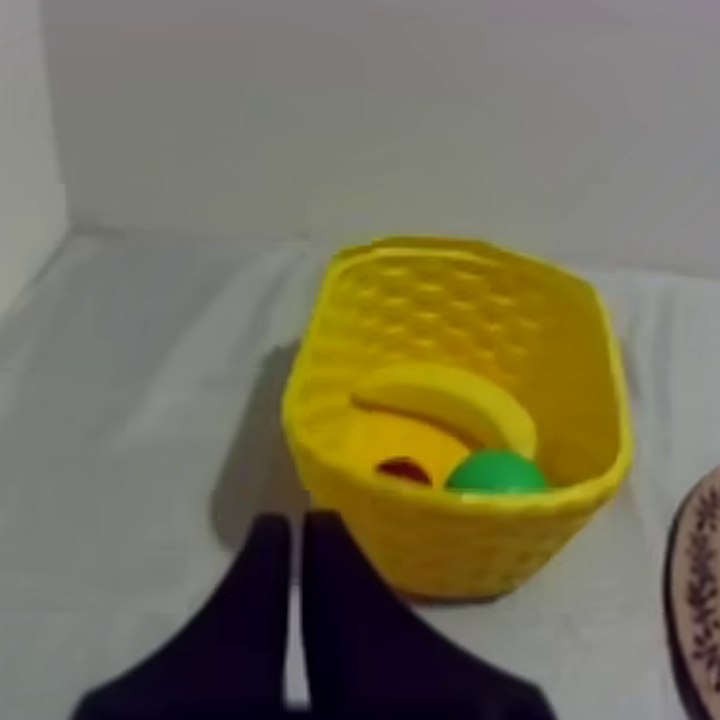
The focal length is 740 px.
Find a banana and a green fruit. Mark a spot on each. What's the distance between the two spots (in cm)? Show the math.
Banana: at (429, 391), depth: about 51.0 cm
Green fruit: at (496, 473), depth: about 40.7 cm
Gap in the image plane: about 4.8 cm
Depth gap = 51.0 - 40.7 = 10.3 cm
Distance = sqrt(gap in the image plane^2 + depth gap^2) = sqrt(4.8^2 + 10.3^2) = 11.4 cm
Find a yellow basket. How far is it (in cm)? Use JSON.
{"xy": [460, 303], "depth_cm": 51.8}
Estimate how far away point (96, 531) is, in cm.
45.8
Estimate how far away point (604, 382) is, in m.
0.404
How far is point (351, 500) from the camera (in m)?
0.354
